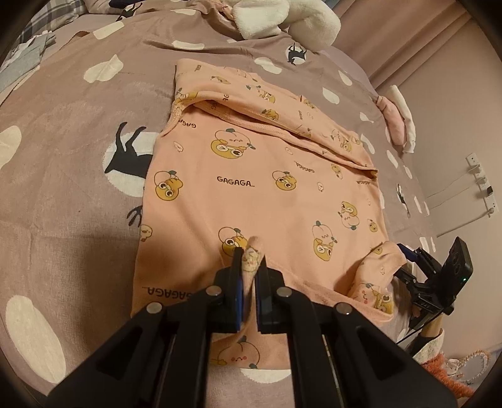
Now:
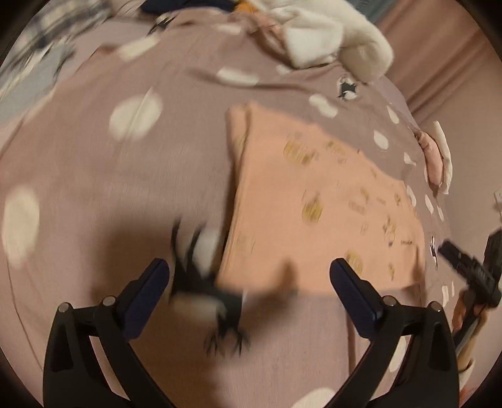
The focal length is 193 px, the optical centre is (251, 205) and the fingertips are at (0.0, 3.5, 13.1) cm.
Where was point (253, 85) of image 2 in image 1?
[201, 49]
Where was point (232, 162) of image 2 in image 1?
[174, 89]
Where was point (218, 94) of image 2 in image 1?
[170, 54]
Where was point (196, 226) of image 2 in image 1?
[138, 127]
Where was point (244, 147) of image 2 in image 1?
[182, 78]
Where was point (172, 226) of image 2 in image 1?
[119, 124]
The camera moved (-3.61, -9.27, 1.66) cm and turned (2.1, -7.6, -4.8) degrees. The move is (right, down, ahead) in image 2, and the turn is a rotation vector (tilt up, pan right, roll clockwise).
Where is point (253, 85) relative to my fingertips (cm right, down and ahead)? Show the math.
Match in image 1: (201, 49)
Lens distortion: too large to triangulate
Estimated depth ≈ 26.2 cm
Right of the camera ≈ 0.2 cm
Down from the camera ≈ -18.9 cm
From the fingertips = (right, down, depth) - fingertips = (0.2, -18.9, 26.2) - (0.0, 3.5, 13.1) = (0.2, -22.4, 13.1) cm
Is that point where the fingertips would close? no
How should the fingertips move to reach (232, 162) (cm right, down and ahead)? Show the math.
Match in image 1: (174, 89)
Lens distortion: too large to triangulate
Estimated depth ≈ 18.5 cm
Right of the camera = (x - centre x) · depth / focal length = (232 - 251) · 18.5 / 193 = -1.8 cm
Down from the camera = (y - centre y) · depth / focal length = (162 - 205) · 18.5 / 193 = -4.1 cm
From the fingertips = (right, down, depth) - fingertips = (-1.8, -4.1, 18.5) - (0.0, 3.5, 13.1) = (-1.8, -7.6, 5.4) cm
Is that point where the fingertips would close? no
